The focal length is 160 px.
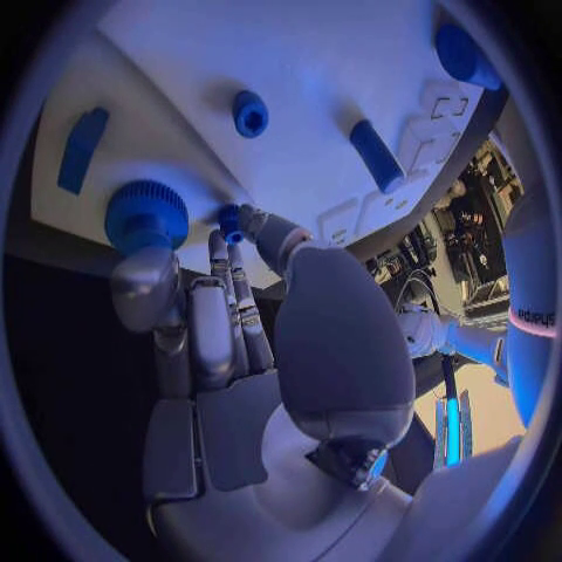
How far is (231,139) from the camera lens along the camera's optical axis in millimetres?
64

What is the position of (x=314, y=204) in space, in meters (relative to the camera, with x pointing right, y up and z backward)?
(0.039, 0.064, -0.155)

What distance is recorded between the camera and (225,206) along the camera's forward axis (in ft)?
0.384

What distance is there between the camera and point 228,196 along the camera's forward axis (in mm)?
109

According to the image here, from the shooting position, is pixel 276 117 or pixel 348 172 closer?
pixel 276 117

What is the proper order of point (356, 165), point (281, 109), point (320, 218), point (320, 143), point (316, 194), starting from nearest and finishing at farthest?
point (281, 109) < point (320, 143) < point (356, 165) < point (316, 194) < point (320, 218)

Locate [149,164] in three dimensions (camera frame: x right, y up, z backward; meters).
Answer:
(-0.072, 0.052, -0.062)

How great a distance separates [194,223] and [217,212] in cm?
2.1

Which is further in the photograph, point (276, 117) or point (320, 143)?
point (320, 143)

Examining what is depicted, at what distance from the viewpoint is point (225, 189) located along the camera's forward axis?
0.336 ft

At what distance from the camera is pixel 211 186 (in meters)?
0.096

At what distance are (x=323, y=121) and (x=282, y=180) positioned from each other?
0.149ft

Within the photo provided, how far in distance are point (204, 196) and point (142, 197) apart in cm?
4.3

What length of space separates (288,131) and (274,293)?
1.405 ft

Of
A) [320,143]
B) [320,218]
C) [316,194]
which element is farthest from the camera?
[320,218]

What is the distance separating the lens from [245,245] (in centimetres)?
17.8

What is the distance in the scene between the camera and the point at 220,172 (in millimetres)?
89

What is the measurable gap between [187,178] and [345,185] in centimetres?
13.8

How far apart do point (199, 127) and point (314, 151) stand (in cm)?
6.9

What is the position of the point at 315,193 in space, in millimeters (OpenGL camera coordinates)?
(36, 66, -138)

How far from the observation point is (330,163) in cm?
10.1

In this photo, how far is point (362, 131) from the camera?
2.77 inches

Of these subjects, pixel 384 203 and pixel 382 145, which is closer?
pixel 382 145
